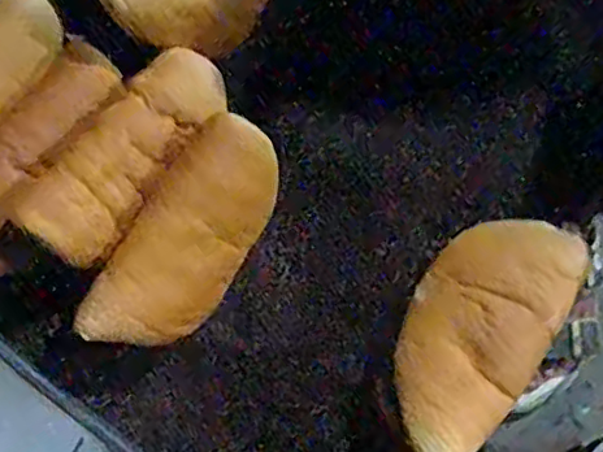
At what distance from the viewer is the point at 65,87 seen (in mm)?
421

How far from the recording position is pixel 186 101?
413 mm

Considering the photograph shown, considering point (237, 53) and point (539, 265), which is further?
point (237, 53)

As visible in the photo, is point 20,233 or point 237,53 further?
point 237,53

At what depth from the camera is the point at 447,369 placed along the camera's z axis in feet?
1.253

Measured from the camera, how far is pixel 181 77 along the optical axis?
1.366 ft

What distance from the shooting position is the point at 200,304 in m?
0.419

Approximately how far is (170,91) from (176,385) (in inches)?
6.79

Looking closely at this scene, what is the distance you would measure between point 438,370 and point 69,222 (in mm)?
214

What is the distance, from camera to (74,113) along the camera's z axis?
1.368ft

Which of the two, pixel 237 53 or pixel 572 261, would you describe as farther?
pixel 237 53

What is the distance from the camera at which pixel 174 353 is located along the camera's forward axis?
17.38 inches

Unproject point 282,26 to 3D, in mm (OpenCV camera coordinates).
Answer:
(-12, -123, 455)

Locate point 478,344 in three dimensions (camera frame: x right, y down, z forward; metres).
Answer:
(0.092, 0.062, 0.388)

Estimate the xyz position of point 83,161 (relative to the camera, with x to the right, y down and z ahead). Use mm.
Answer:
(-120, -36, 405)

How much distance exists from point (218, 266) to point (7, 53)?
0.174 meters

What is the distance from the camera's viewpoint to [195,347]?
17.43 inches

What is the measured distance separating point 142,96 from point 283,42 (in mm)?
98

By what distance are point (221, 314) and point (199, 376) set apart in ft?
0.126

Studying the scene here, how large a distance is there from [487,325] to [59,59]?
0.930ft

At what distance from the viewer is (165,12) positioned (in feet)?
1.363
